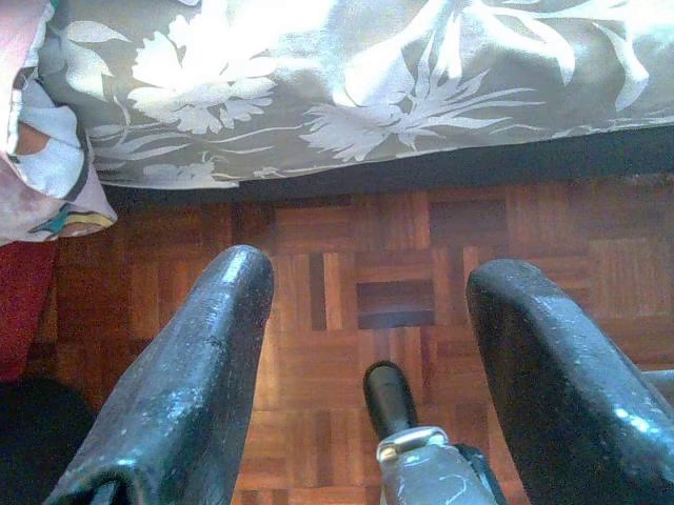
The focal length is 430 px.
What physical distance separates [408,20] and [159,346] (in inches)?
9.99

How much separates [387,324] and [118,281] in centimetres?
47.0

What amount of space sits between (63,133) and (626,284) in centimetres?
80.0

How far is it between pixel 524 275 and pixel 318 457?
0.700 meters

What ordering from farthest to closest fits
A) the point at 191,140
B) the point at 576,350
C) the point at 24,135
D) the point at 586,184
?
the point at 586,184, the point at 191,140, the point at 24,135, the point at 576,350

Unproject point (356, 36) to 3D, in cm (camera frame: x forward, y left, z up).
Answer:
(25.7, -1.0, 13.4)

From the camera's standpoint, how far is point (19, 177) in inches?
10.70

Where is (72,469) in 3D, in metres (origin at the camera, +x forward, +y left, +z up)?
(0.053, 0.034, -0.027)

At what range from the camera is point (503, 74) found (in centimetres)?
28.2

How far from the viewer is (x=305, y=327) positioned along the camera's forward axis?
0.702 meters

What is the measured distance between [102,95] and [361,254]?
0.484 metres

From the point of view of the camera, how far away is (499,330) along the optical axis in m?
0.085

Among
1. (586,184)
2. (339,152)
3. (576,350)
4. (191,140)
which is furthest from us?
(586,184)

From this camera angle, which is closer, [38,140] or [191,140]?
[38,140]

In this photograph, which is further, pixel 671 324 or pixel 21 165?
pixel 671 324

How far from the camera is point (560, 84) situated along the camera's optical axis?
0.963 ft

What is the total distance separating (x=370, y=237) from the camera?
707 millimetres

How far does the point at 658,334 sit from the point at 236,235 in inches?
28.95

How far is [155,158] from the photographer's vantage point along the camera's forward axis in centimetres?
35.9

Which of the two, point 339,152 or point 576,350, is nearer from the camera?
point 576,350

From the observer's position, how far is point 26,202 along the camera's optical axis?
0.292m

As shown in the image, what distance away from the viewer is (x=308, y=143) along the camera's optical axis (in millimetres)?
361

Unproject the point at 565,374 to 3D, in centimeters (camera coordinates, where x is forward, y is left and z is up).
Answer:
(6.1, -3.3, -1.8)
